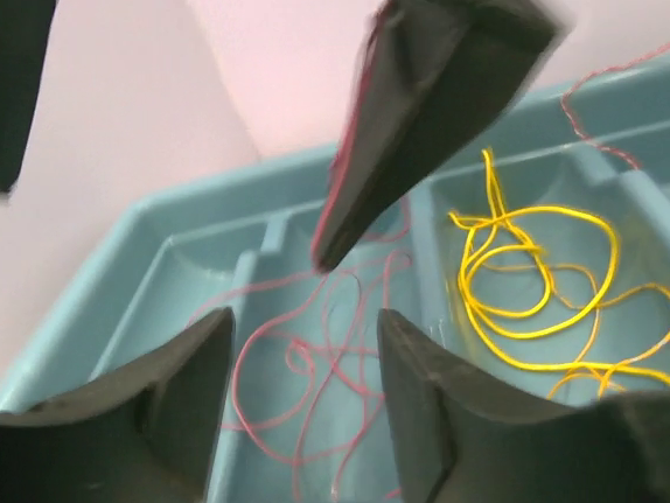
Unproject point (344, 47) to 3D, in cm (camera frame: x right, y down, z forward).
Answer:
(1.0, -21.7, 49.1)

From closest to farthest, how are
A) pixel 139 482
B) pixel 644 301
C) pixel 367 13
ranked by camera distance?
pixel 139 482 → pixel 644 301 → pixel 367 13

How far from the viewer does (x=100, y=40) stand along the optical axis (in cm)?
40.6

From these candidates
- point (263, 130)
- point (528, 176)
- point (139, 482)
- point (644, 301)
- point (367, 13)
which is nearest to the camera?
point (139, 482)

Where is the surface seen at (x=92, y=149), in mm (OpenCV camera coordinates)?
(-215, -90, 400)

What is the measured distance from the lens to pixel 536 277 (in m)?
0.317

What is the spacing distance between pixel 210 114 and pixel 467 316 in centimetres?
39.9

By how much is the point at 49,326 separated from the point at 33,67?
235 millimetres

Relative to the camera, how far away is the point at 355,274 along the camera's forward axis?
1.231ft

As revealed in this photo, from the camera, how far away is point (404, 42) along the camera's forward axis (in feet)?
0.355

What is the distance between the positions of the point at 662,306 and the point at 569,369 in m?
0.057

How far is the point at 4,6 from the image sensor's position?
0.331ft

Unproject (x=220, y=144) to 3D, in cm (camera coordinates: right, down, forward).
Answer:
(-14.0, -13.0, 55.6)

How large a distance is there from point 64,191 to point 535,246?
0.375 m

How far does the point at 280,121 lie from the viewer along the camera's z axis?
578mm

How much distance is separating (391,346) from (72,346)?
271 millimetres

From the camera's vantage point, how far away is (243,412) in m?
0.249

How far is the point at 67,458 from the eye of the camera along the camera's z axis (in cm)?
4.7

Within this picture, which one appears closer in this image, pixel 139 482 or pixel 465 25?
pixel 139 482

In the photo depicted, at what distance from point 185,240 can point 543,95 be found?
1.030ft

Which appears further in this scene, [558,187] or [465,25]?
[558,187]

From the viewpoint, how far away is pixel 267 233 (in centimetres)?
37.7

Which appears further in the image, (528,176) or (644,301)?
(528,176)
